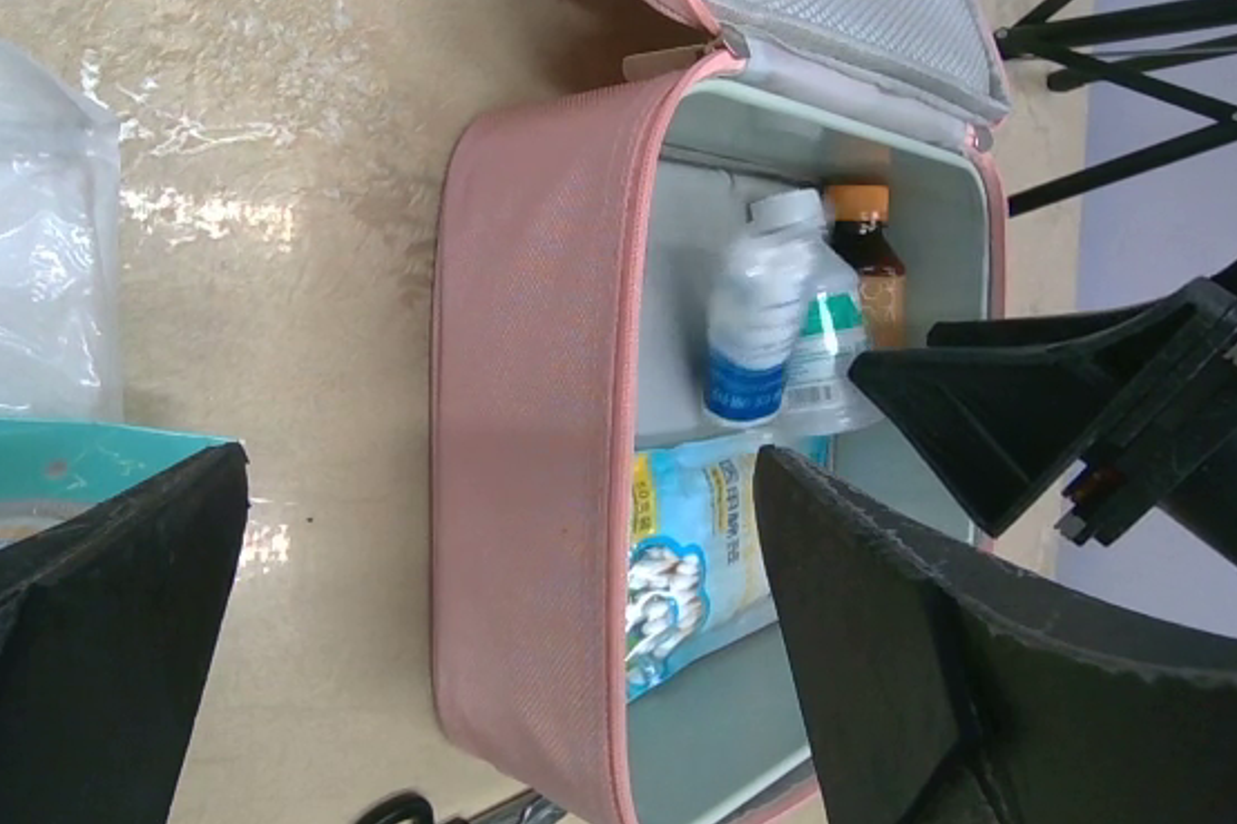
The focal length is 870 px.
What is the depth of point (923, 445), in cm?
31.1
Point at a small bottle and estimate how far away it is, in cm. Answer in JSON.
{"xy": [860, 204], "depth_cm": 39.0}
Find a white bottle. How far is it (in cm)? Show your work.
Location: (762, 286)
Edge pixels: (733, 425), (780, 195)
Size in the image = √((780 − 733)² + (425 − 195)²) = 235 px
Physical size ≈ 9.2 cm
Depth = focal length × physical size / size in the image = 870 × 9.2 / 235 = 34.1 cm
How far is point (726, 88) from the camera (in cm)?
24.0
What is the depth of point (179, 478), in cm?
12.4
